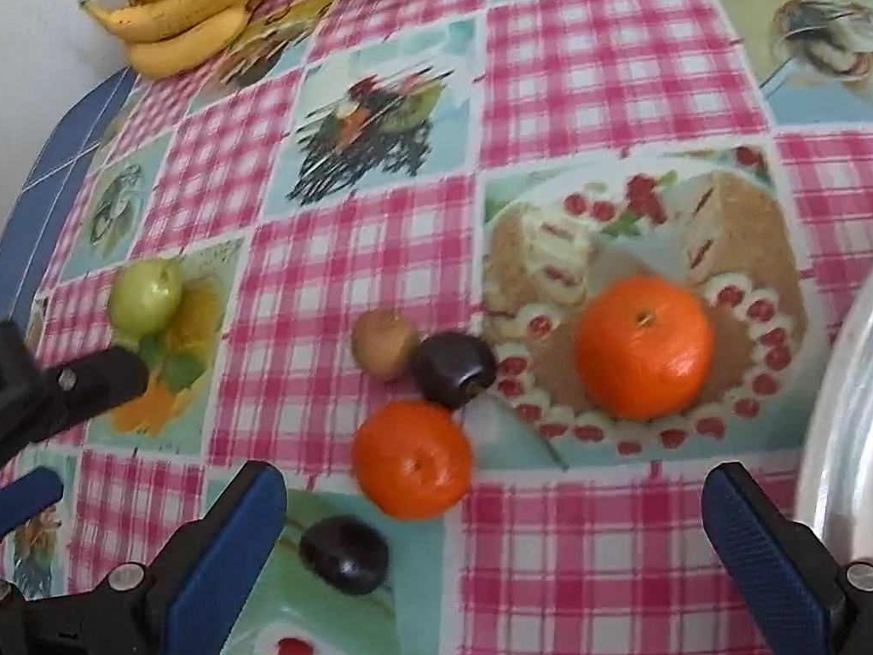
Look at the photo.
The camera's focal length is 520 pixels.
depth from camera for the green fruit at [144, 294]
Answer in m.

The camera is 0.216m from the green fruit at [144, 294].

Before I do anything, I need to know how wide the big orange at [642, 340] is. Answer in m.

Close to 0.038m.

